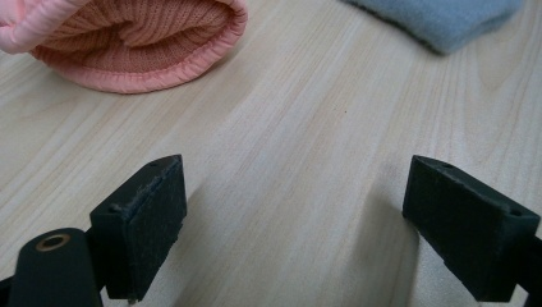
What distance separates pixel (x=141, y=79) from the camera in centimeters? Leave out the unit.
12.4
How far is the pink glove at (x=133, y=44) from where the picture was taken in centimeters? Leave out the unit.
11.4
Pixel (x=341, y=237) and pixel (x=332, y=94): which is further from the camera?
pixel (x=332, y=94)
What depth would a depth sensor at the camera report for pixel (x=398, y=183) in centimeters? Leave out the unit.
10.9
For the log: distance between the pink glove at (x=133, y=44) and pixel (x=53, y=165) in centimeters? Leave out the unit.
5.9
